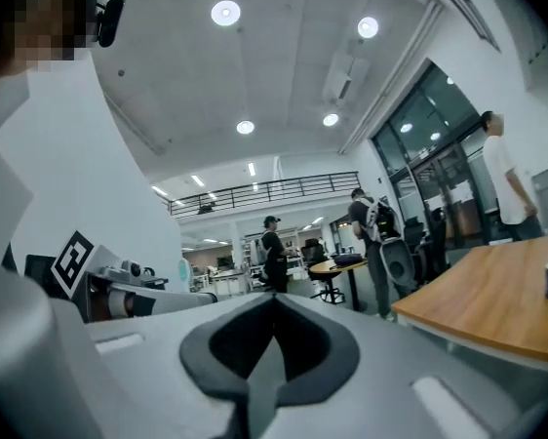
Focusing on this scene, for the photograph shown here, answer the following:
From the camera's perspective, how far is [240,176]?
806.9 cm

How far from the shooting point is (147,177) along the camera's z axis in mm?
5603

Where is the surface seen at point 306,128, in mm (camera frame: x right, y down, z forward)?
(1433, -4017, 5820)

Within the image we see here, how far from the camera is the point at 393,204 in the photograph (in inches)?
169.05

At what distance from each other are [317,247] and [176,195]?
29.510 feet

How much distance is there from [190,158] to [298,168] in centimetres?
469.4

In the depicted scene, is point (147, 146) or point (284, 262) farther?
point (147, 146)

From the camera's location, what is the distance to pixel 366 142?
4898 mm

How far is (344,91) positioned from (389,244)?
4.187 meters

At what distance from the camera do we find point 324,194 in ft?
17.212

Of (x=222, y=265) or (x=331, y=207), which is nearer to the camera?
(x=331, y=207)

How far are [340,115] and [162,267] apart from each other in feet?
24.873

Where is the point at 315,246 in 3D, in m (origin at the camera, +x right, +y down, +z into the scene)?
(0.850, 0.550, 2.933)

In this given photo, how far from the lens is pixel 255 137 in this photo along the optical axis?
578.6 cm

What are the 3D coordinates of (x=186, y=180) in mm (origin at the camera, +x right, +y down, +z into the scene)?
(-4760, -2114, 7246)

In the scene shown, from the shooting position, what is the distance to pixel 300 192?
18.498 feet

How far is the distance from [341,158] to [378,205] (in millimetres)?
5773

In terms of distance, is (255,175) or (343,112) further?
(255,175)

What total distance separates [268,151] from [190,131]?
333.0cm

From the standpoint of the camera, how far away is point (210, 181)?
792.6 centimetres

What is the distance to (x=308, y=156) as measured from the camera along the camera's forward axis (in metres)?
6.130

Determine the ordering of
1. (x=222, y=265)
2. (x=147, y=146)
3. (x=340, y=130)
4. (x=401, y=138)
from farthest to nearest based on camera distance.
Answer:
1. (x=222, y=265)
2. (x=340, y=130)
3. (x=147, y=146)
4. (x=401, y=138)

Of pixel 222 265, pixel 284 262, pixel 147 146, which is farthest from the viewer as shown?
pixel 222 265
